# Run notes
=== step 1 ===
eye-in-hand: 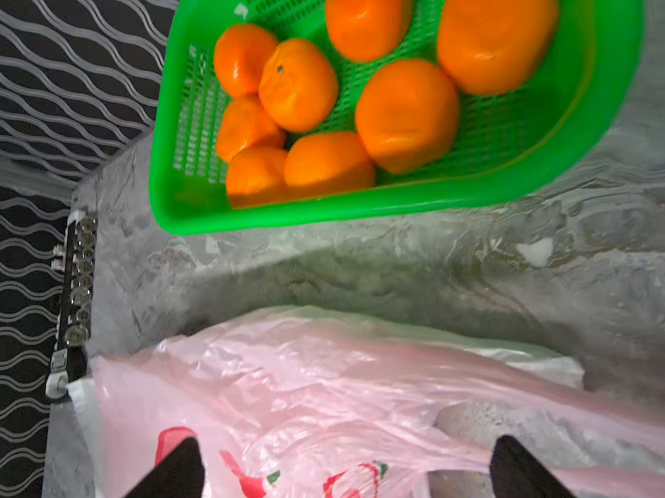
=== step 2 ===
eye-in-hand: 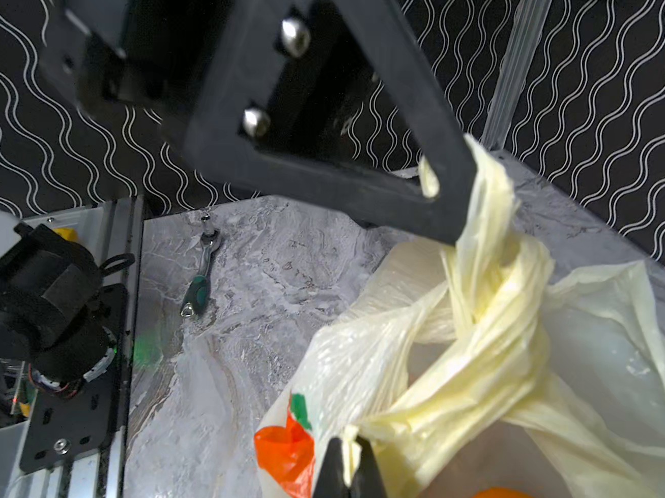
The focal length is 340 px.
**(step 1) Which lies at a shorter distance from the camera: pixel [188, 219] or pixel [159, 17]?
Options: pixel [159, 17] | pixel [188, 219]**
pixel [188, 219]

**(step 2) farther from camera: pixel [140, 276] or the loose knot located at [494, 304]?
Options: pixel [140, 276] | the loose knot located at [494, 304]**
pixel [140, 276]

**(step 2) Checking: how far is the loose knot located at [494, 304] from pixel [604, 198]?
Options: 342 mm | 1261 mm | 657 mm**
657 mm

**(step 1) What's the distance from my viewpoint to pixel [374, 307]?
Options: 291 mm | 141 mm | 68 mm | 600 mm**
291 mm

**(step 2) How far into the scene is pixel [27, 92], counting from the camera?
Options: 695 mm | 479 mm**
479 mm

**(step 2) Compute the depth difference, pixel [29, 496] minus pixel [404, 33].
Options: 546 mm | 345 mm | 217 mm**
217 mm

